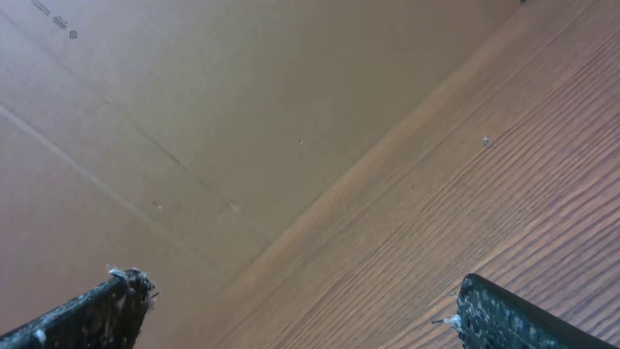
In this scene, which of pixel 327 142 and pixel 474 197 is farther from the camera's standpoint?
pixel 327 142

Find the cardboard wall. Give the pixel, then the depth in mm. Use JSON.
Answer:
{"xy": [242, 107], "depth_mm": 592}

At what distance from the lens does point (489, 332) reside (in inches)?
3.13

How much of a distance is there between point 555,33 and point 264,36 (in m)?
0.445

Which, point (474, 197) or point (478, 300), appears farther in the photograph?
point (474, 197)

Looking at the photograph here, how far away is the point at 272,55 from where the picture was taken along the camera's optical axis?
1.871 ft

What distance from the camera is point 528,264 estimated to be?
245mm

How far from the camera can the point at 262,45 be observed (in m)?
0.563

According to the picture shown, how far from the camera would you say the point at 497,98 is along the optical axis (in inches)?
17.17

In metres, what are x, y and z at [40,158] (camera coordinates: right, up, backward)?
(-0.497, 0.028, -0.579)

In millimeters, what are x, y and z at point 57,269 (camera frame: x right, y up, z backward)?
(-520, -200, -649)

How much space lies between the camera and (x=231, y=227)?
66.0 cm

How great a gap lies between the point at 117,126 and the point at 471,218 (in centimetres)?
59.5

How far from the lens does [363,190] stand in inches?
21.06

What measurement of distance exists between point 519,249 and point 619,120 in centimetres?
14.8

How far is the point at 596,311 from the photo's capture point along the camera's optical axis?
0.195 m

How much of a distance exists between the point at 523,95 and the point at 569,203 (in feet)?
0.647

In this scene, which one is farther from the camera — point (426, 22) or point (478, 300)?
point (426, 22)
